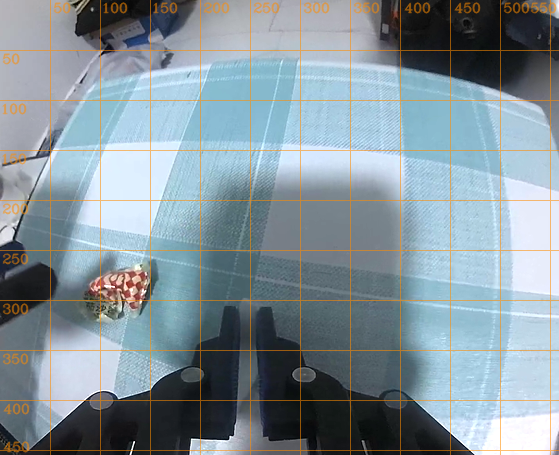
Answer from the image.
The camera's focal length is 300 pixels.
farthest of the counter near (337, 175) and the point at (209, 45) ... The point at (209, 45)
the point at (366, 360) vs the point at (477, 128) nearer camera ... The point at (366, 360)
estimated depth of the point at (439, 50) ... 0.266 meters
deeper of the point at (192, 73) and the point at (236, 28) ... The point at (236, 28)
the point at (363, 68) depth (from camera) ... 0.190 meters
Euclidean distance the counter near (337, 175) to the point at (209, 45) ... 1.016 meters
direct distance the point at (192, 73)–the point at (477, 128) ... 0.222 meters
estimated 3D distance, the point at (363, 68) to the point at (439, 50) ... 0.176 meters
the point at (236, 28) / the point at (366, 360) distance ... 1.162 meters
